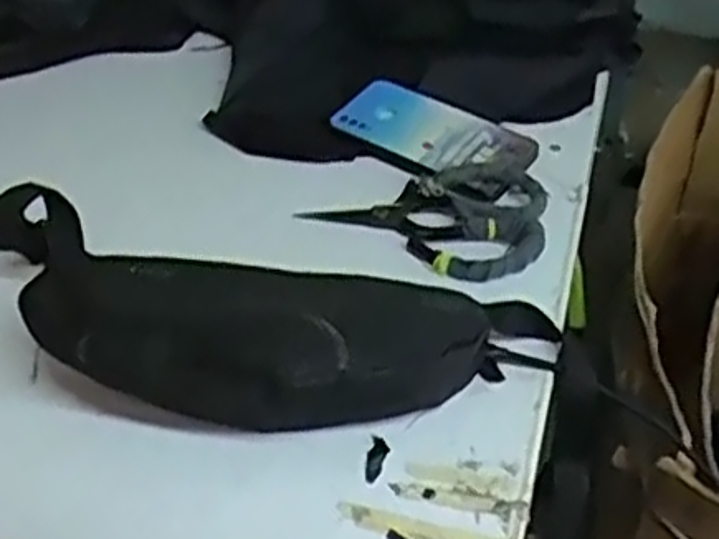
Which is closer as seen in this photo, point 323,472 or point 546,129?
point 323,472

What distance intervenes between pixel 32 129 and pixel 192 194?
0.18 m

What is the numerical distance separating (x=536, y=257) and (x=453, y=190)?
0.284 ft

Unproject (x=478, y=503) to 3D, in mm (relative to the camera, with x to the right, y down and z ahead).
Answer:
(68, 133, 550)

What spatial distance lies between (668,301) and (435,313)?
0.69 m

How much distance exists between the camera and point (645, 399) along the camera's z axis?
0.80 m

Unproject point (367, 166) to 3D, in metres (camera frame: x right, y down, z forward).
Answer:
(0.006, -0.080, 0.756)

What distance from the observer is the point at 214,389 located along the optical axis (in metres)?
0.54

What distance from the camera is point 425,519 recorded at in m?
0.55

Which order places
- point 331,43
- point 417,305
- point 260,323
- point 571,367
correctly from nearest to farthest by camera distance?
point 260,323
point 417,305
point 331,43
point 571,367

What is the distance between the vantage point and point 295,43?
84.6 centimetres

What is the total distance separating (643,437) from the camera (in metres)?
0.81

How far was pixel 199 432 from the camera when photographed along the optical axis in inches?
23.10

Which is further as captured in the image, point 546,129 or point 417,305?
point 546,129

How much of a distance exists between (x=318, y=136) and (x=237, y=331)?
0.29m

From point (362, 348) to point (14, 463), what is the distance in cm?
22.2

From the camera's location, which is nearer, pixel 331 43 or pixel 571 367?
pixel 331 43

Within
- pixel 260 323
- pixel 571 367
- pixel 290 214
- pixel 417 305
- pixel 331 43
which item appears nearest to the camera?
pixel 260 323

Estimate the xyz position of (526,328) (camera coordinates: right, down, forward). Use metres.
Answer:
(0.107, 0.037, 0.617)

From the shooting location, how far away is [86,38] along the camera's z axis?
92.5 cm

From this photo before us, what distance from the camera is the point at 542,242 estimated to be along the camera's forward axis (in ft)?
2.20

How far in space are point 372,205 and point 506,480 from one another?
253mm

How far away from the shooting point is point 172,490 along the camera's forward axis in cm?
56.4
